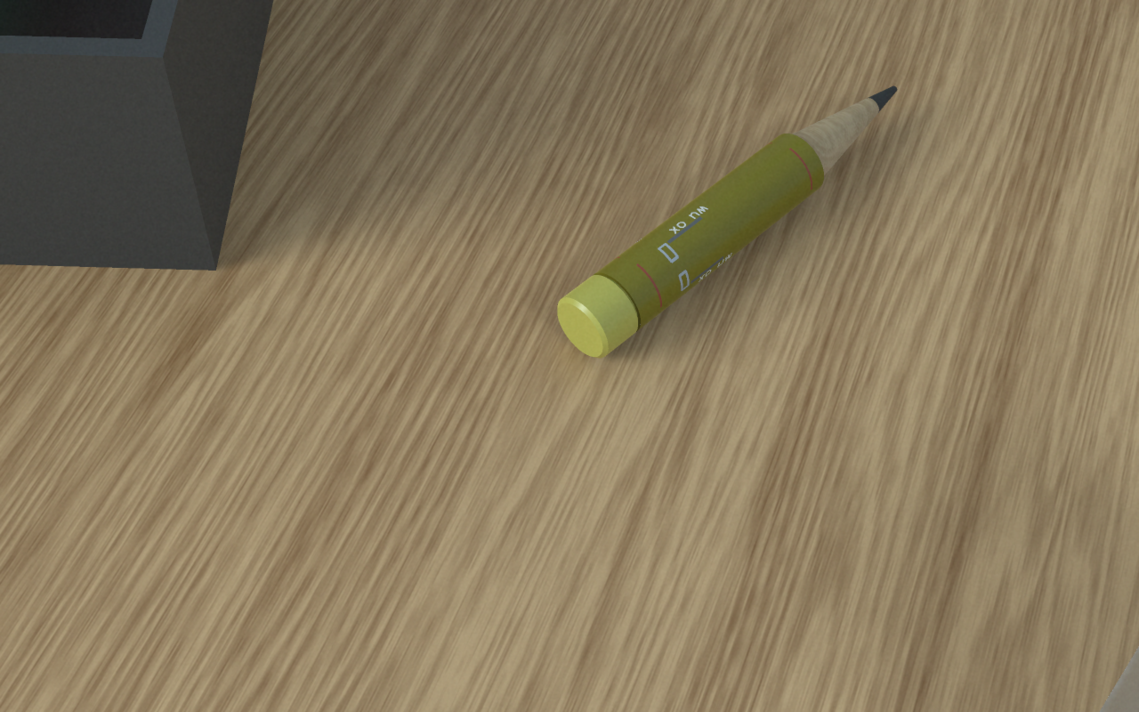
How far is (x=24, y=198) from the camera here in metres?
0.415

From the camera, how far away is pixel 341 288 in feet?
1.415

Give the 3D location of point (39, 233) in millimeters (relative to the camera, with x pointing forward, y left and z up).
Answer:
(425, 138, 32)

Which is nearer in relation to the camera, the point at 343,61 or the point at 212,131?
the point at 212,131

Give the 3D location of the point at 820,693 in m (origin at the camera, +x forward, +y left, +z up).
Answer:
(0.361, -0.055, -0.075)

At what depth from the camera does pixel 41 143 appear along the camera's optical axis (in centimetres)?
39.9

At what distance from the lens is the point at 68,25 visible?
1.604 feet

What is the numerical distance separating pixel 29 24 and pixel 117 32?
27mm

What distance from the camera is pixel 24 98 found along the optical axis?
38.7cm

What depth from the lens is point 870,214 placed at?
1.472 feet

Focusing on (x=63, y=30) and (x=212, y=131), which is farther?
(x=63, y=30)

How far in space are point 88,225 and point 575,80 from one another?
14.6 cm

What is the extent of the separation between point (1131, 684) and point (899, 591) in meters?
0.073

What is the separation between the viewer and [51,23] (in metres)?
0.489

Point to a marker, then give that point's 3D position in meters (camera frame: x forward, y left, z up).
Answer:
[708,230], at (0.422, -0.036, 0.032)

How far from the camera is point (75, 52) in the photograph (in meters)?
0.376

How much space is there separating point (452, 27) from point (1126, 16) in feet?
0.675

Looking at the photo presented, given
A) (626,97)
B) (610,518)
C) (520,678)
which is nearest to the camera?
(520,678)
